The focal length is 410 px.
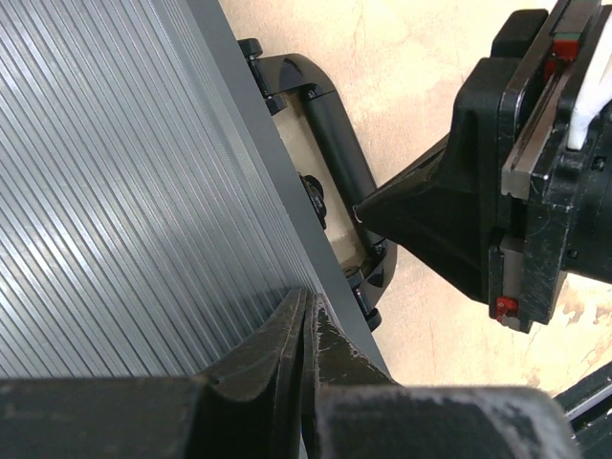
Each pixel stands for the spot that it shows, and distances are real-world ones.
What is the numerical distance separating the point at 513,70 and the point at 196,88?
0.093 m

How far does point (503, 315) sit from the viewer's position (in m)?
0.153

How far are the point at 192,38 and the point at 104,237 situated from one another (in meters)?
0.068

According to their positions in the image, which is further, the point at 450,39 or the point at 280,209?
the point at 450,39

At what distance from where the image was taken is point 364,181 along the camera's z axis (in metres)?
0.234

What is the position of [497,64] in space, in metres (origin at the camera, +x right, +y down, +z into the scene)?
(0.051, -0.044, 0.107)

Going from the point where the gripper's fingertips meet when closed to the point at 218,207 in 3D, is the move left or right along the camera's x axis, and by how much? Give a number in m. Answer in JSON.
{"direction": "left", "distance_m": 0.030}

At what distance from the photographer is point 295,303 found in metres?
0.127

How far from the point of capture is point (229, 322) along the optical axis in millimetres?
145

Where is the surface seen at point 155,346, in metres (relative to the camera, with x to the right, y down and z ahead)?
(-0.050, 0.039, 0.140)

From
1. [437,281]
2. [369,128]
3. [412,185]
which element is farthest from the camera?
[437,281]

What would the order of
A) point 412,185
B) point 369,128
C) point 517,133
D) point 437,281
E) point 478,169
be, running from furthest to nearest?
1. point 437,281
2. point 369,128
3. point 412,185
4. point 478,169
5. point 517,133

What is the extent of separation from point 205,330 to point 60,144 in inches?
2.89

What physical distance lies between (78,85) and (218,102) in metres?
0.040

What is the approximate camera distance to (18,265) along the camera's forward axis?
128 millimetres

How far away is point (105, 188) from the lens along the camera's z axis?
13.1 centimetres

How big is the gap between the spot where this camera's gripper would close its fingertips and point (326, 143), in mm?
106

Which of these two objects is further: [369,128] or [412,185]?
[369,128]

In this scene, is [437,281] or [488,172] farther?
[437,281]

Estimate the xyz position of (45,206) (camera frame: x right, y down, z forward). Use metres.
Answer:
(-0.078, -0.007, 0.127)

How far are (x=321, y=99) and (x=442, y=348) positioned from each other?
0.620 ft

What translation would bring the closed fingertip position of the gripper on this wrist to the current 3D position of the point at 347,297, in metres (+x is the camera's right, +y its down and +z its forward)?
(0.016, 0.002, 0.012)

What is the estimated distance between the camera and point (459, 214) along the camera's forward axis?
153 millimetres

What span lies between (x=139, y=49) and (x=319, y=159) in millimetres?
125

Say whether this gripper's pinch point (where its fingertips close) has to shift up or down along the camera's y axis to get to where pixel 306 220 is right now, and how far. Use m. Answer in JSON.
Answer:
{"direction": "up", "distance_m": 0.028}

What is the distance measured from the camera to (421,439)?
3.0 centimetres

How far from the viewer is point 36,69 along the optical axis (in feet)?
0.403
